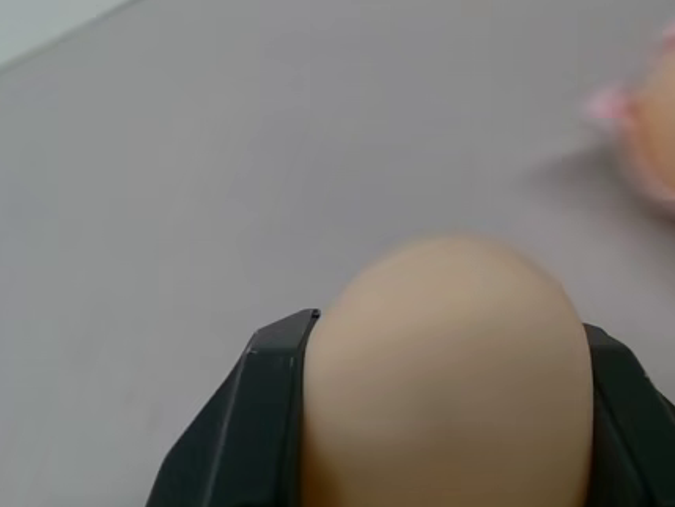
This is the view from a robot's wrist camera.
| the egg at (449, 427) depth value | 6.5 centimetres |
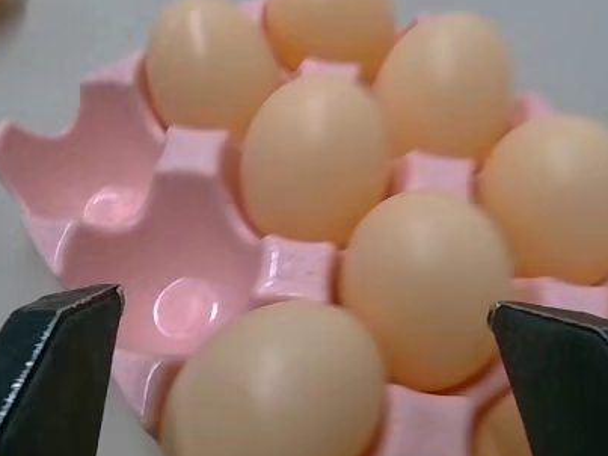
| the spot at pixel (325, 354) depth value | 11.0 centimetres |
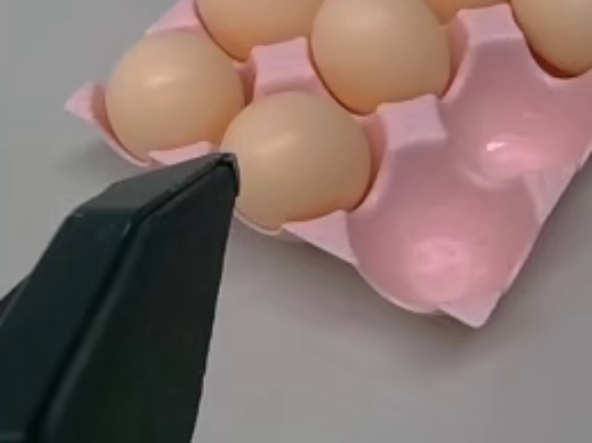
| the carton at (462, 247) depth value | 24.9 centimetres |
